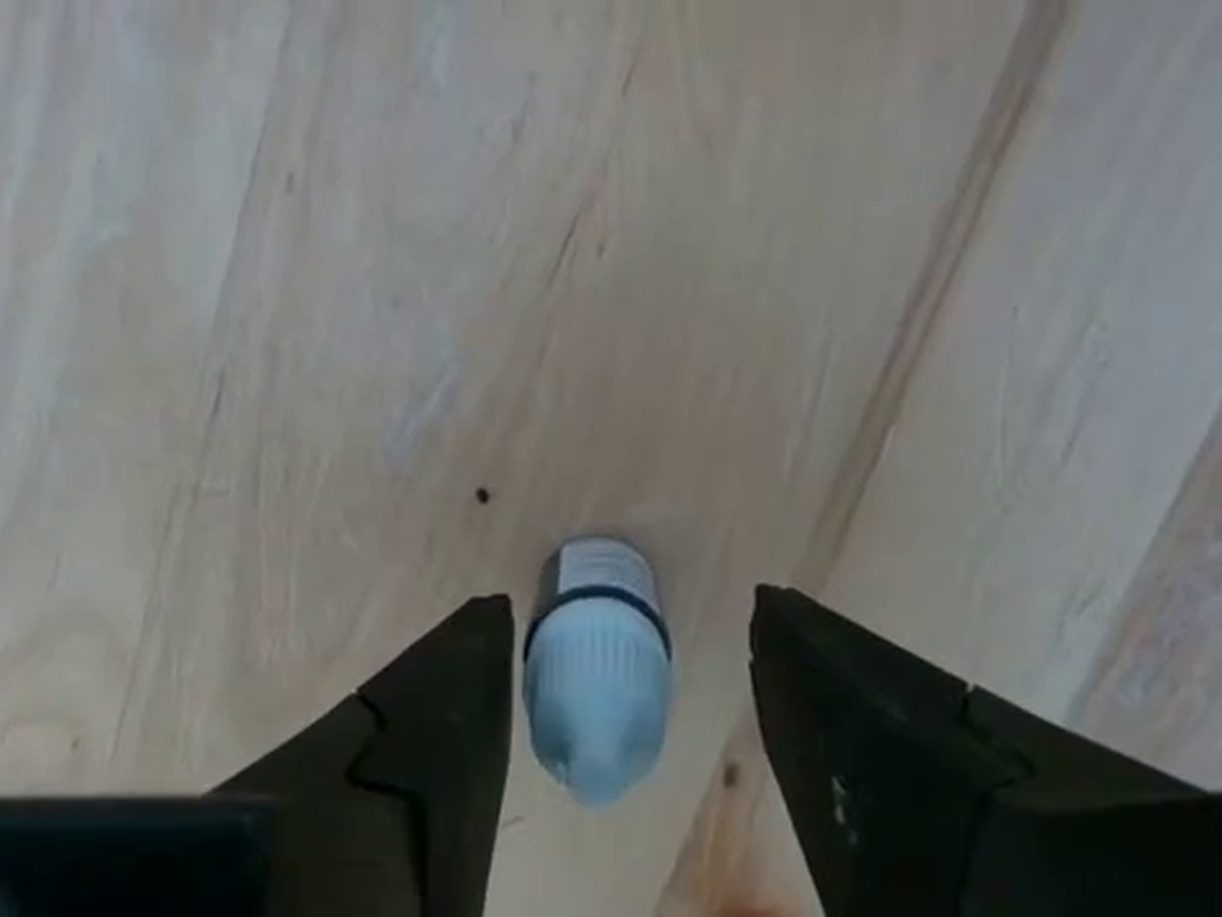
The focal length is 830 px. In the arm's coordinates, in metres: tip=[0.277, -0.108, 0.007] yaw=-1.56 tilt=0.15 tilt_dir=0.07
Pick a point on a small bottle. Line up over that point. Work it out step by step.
Small bottle: at (596, 638)
Going straight down, the gripper lands at: (625, 611)
Gap right in the image ≈ -0.004 m
Gap up in the image ≈ 0.001 m
Image right, in the arm's axes = (cos(yaw), sin(yaw)) = (cos(-1.56), sin(-1.56)) = (0.011, -1.000)
Image up, in the arm's axes = (-sin(yaw), cos(yaw)) = (1.000, 0.011)
Move = gap right × image right + gap up × image up = -0.004 × (0.011, -1.000) + 0.001 × (1.000, 0.011) = (0.001, 0.004) m
Goal = tip + move = (0.277, -0.108) + (0.001, 0.004) = (0.278, -0.104) m
Distance to move = √(0.001² + 0.004²) = 0.004 m
Lined up before moving (within 0.02 m)? 0.004 < 0.02, so yes
